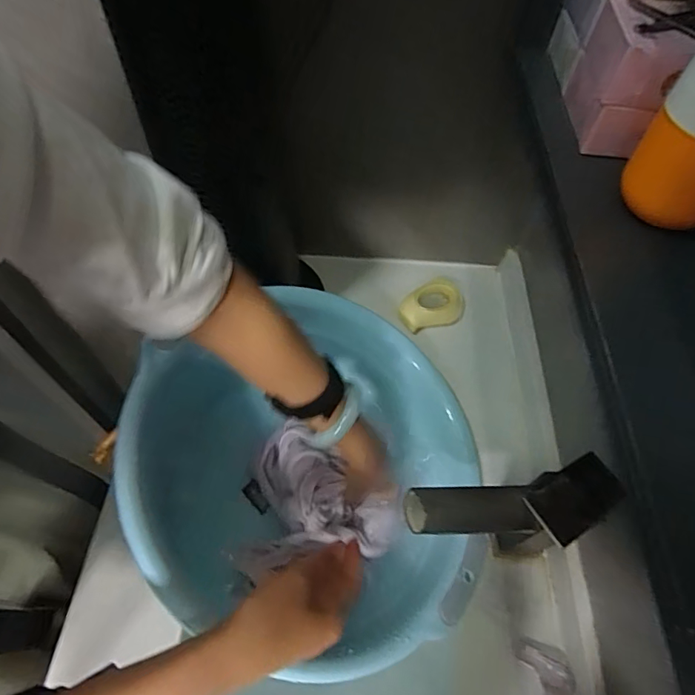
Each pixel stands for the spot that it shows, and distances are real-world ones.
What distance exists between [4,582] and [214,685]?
0.246 meters

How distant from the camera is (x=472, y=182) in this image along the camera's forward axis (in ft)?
1.853

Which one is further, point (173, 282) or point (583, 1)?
point (583, 1)

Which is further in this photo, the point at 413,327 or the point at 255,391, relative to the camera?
the point at 413,327

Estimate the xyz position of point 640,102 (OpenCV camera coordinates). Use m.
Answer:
(0.191, -0.160, 0.304)

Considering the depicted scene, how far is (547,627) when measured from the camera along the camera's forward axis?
46.6 centimetres

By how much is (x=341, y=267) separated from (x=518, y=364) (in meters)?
0.313

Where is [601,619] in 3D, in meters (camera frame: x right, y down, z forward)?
(0.232, 0.249, 0.427)

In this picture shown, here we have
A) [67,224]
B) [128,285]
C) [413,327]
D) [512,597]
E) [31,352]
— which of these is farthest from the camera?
[31,352]

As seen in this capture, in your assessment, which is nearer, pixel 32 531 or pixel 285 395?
pixel 285 395

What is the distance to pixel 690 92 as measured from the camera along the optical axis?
24.8cm

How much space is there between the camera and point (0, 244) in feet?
0.689

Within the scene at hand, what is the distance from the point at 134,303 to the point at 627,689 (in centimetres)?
49.6

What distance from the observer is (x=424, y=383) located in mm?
579

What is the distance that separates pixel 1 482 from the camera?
403 millimetres

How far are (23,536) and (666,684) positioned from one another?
0.551m

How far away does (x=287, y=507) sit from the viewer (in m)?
0.531

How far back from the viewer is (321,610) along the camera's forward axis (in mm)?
310

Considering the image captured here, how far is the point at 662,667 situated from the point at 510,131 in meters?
0.500

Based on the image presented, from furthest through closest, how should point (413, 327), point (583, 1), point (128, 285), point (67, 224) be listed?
1. point (413, 327)
2. point (583, 1)
3. point (128, 285)
4. point (67, 224)

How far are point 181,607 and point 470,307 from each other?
1.682 ft

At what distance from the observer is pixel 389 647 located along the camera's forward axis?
1.305ft

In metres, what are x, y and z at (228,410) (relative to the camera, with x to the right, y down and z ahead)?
(-0.139, 0.073, 0.546)
